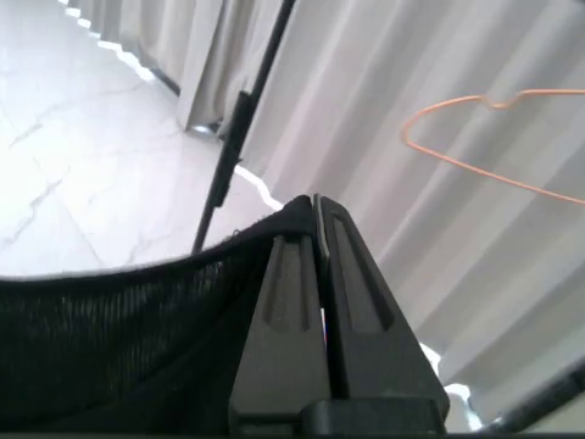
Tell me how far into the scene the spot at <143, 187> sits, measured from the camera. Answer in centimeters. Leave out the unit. 156.6
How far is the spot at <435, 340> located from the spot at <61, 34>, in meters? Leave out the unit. 2.544
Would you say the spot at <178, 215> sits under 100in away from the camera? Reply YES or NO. YES
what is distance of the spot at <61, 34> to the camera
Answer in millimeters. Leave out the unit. 2240
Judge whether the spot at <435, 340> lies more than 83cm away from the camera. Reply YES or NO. YES
